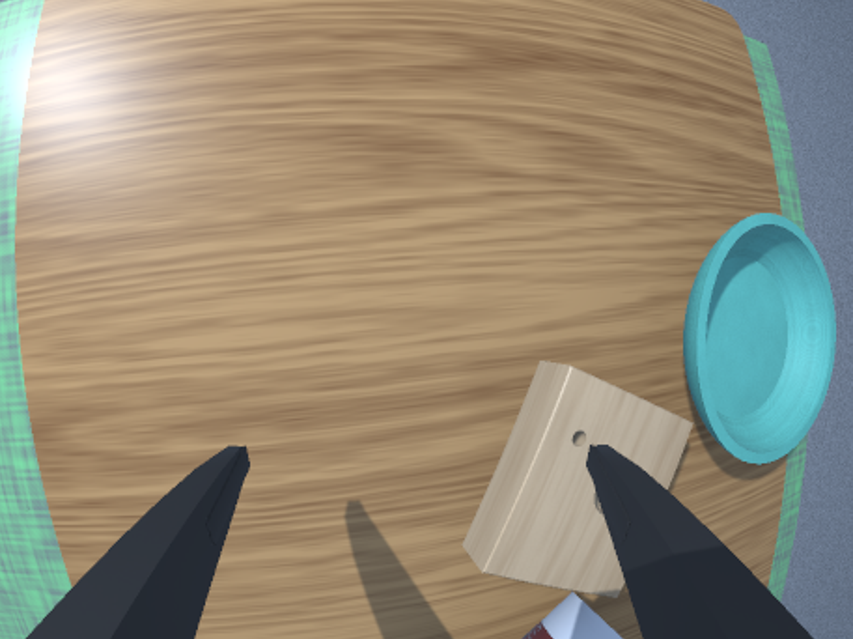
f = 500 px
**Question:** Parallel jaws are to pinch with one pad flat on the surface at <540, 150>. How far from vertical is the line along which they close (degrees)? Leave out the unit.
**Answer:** 0

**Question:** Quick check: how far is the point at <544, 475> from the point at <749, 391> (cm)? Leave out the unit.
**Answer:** 11.4

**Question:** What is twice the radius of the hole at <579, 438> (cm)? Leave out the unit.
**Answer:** 0.5

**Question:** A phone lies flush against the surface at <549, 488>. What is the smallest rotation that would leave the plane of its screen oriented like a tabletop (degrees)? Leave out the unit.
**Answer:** 0

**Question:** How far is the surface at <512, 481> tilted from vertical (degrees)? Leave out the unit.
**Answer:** 1

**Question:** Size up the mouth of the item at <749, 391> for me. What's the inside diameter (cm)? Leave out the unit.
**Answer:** 9.0

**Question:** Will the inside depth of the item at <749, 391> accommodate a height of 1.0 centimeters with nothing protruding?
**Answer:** Yes.

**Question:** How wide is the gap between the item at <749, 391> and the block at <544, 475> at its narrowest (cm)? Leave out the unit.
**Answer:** 0.6

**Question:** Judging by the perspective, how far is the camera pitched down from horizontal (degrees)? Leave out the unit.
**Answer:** 76

